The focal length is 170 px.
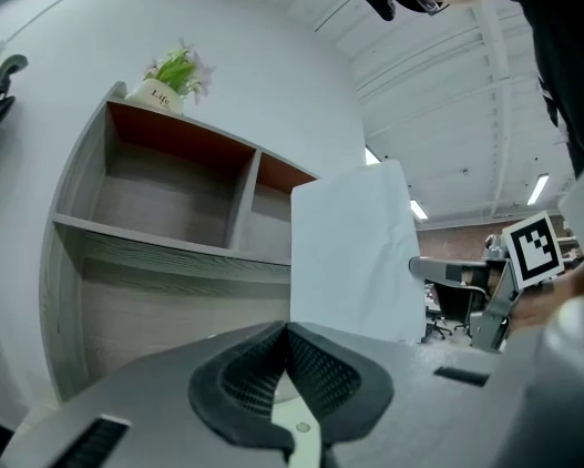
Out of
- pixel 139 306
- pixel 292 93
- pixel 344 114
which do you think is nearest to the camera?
pixel 139 306

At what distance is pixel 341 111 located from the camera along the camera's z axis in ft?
2.76

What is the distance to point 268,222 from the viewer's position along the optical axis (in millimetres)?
467

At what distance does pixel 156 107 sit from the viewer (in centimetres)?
20.9

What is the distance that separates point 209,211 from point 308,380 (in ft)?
1.27

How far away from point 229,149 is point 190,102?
21.4 cm

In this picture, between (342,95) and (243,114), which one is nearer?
(243,114)

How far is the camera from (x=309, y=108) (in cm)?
65.9

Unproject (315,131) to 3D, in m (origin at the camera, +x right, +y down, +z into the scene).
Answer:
(0.100, -0.435, 0.649)

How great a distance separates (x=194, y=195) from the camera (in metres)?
0.35

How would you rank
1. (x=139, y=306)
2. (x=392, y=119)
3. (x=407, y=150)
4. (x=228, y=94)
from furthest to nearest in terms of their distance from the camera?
(x=407, y=150)
(x=392, y=119)
(x=228, y=94)
(x=139, y=306)

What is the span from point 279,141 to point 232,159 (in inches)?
9.83

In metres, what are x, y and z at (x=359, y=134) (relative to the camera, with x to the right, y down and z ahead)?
(0.416, -0.611, 0.916)

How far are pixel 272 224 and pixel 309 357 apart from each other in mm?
411

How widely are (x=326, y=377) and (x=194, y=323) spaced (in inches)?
14.68

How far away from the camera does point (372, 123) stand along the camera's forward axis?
2.10 m

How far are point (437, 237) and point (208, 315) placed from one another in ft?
21.08

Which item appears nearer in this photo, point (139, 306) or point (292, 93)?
point (139, 306)

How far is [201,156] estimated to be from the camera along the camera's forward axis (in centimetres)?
33.9

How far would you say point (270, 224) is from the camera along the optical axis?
471 mm

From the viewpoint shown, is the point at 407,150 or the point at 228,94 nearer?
the point at 228,94

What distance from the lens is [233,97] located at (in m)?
0.44

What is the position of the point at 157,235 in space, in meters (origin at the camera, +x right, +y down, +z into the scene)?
(-0.285, 0.001, 0.298)
